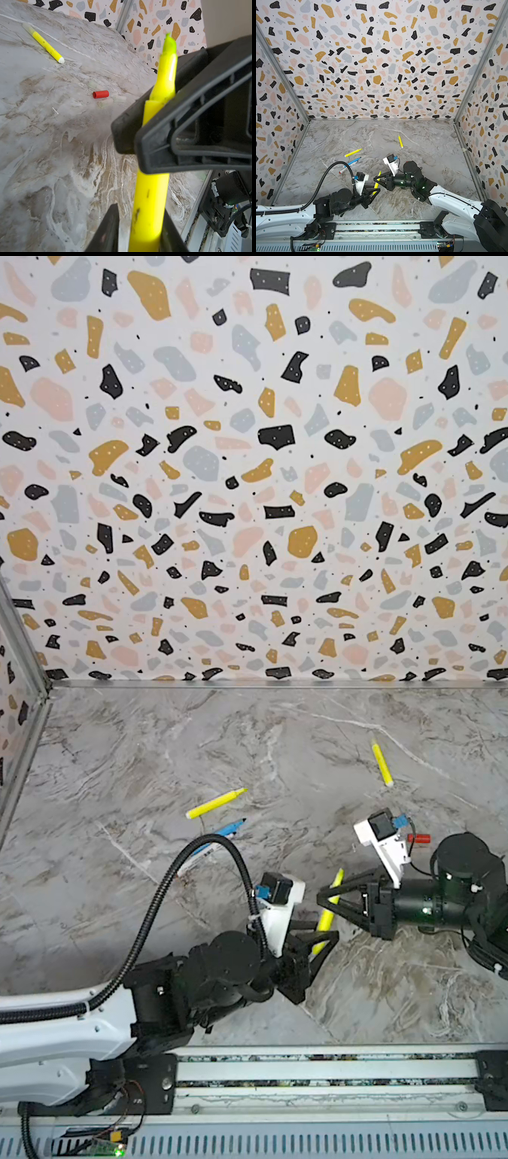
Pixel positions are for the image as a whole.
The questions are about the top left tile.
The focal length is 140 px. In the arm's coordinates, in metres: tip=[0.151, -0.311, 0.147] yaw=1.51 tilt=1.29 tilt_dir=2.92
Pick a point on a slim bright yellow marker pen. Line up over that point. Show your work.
Slim bright yellow marker pen: pixel (151, 191)
Going straight down, the gripper lands at: (137, 214)
Offset right in the image ≈ -0.013 m (measured in the arm's xy plane; from this camera angle, the point appears right of the landing spot)
Offset up in the image ≈ -0.002 m
Image right, in the arm's axes = (cos(yaw), sin(yaw)) = (cos(1.51), sin(1.51)) = (0.061, 0.998)
Image up, in the arm's axes = (-sin(yaw), cos(yaw)) = (-0.998, 0.061)
Move = offset right × image right + offset up × image up = -0.013 × (0.061, 0.998) + (-0.002) × (-0.998, 0.061) = (0.001, -0.013) m
Target = tip + move = (0.151, -0.311) + (0.001, -0.013) = (0.152, -0.324) m
Distance to move = √(0.001² + (-0.013)²) = 0.013 m
Lined up before the move (within 0.02 m)? 0.013 < 0.02, so yes
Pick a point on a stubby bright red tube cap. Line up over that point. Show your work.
Stubby bright red tube cap: pixel (100, 94)
Going straight down, the gripper lands at: (137, 214)
Offset right in the image ≈ -0.037 m
Offset up in the image ≈ 0.275 m
Image right, in the arm's axes = (cos(yaw), sin(yaw)) = (cos(1.51), sin(1.51)) = (0.061, 0.998)
Image up, in the arm's axes = (-sin(yaw), cos(yaw)) = (-0.998, 0.061)
Move = offset right × image right + offset up × image up = -0.037 × (0.061, 0.998) + 0.275 × (-0.998, 0.061) = (-0.277, -0.020) m
Target = tip + move = (0.151, -0.311) + (-0.277, -0.020) = (-0.126, -0.331) m
Distance to move = √((-0.277)² + (-0.020)²) = 0.278 m
Lined up before the move (within 0.02 m)? 0.278 ≥ 0.02, so no
